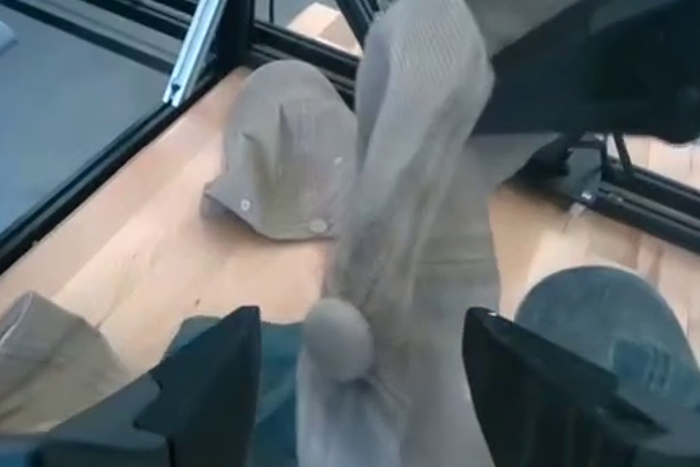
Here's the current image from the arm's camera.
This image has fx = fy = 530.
Q1. What's the horizontal offset of the tan hat at (284, 182) from the tool tip in this view?
A1. Left: 0.031 m

Q2. How far off is the tan hat at (284, 182) from whoever took this picture?
A2. 0.477 m

